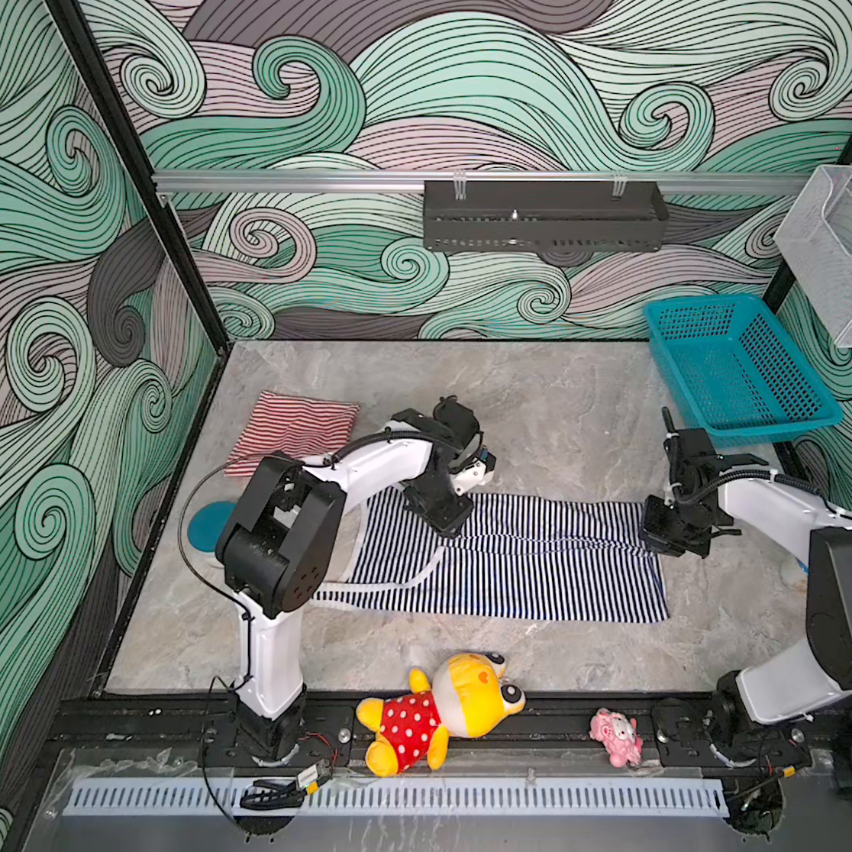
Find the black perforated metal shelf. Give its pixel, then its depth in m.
(469, 215), 0.970 m
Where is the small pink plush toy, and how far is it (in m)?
(618, 733), 0.719 m
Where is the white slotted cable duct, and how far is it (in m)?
(498, 797), 0.710 m
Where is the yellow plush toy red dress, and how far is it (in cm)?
(472, 692), 72.1 cm
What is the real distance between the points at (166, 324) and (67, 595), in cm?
49.7
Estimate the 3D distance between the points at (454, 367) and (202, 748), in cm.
76.9
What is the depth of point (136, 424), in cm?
96.8
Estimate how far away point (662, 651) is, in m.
0.82
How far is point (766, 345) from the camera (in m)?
1.14
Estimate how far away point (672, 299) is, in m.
1.18
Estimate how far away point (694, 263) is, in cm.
112.6
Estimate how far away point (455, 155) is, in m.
0.95
